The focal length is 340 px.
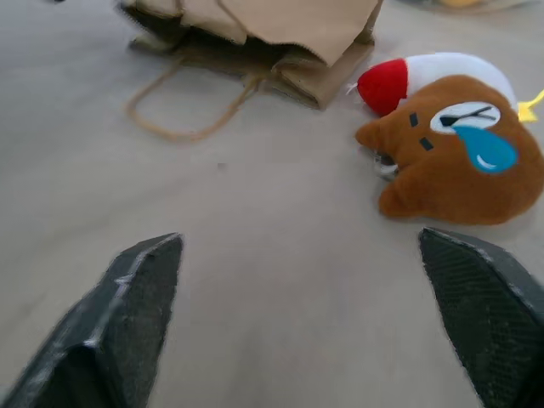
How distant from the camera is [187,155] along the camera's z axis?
0.723ft

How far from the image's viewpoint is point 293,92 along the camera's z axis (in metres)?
0.277

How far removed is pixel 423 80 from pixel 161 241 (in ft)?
0.739

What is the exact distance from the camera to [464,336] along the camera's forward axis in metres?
0.079

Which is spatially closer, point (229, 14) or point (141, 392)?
point (141, 392)

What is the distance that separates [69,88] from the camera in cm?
26.3

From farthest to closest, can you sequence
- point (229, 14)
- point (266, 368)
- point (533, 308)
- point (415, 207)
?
1. point (229, 14)
2. point (415, 207)
3. point (266, 368)
4. point (533, 308)

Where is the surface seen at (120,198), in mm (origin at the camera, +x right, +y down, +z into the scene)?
(-86, -3, 194)

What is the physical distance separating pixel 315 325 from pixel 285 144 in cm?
12.8

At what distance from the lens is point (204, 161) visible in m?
0.217

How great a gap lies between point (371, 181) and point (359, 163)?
17 millimetres

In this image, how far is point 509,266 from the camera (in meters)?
0.070

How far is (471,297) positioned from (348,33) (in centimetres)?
27.3

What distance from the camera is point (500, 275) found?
0.067 m

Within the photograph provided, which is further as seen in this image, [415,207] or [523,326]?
[415,207]

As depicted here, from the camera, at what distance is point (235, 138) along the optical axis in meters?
0.235

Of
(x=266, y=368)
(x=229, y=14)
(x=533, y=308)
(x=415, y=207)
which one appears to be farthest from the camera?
(x=229, y=14)

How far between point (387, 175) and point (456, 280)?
0.143m

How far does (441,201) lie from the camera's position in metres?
0.184

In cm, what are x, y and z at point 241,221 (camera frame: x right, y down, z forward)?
(-1.4, 1.0, 18.7)

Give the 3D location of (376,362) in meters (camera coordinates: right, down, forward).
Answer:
(0.045, 0.065, 0.137)

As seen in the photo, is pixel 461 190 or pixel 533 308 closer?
pixel 533 308

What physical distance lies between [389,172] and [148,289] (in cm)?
18.2
